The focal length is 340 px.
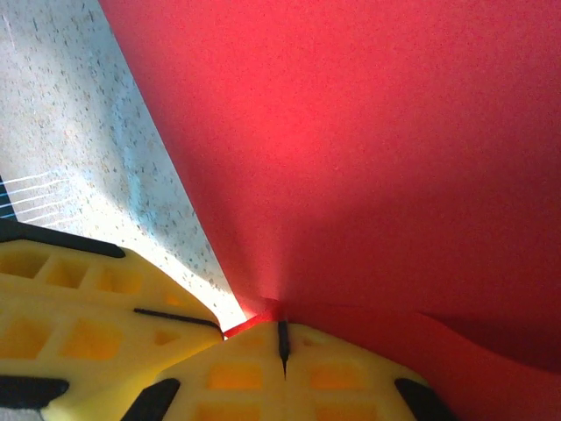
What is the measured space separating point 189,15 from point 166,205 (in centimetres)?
6.5

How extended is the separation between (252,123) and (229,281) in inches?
2.06

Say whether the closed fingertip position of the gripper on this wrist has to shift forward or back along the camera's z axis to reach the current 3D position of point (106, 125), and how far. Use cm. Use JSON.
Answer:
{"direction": "forward", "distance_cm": 4.7}

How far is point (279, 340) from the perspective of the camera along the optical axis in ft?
0.256

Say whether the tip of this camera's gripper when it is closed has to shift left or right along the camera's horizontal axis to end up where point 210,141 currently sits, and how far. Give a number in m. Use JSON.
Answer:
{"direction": "left", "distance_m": 0.020}

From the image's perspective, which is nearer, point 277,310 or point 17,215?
point 277,310

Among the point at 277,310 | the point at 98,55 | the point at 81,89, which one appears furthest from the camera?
the point at 81,89

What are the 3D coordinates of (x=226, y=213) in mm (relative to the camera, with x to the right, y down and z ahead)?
(-15, 0, 96)

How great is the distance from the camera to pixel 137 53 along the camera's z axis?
0.103 meters

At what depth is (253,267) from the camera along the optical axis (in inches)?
3.74

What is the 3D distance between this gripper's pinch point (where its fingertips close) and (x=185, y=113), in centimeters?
6.8

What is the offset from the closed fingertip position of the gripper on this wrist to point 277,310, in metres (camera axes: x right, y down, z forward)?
(-0.003, -0.008, 0.000)

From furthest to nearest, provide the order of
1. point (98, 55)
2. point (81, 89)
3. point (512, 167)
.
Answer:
point (81, 89), point (98, 55), point (512, 167)

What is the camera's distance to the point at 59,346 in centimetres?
6.8

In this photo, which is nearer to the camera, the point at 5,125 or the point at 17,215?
the point at 5,125

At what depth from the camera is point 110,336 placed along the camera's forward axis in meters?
0.076

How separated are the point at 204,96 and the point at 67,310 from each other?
5.9cm

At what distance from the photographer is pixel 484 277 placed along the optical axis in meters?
0.051

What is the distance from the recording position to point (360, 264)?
0.067 metres

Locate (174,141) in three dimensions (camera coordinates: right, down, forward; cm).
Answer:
(-3.2, -2.2, 10.4)

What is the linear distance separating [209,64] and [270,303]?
0.208 feet

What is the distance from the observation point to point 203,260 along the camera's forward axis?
117mm

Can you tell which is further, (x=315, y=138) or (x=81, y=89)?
(x=81, y=89)

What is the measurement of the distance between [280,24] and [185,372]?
0.067 m

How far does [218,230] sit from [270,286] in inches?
0.94

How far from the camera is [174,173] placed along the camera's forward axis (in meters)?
0.111

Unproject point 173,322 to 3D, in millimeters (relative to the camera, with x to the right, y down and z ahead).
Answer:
(-26, 27, 84)
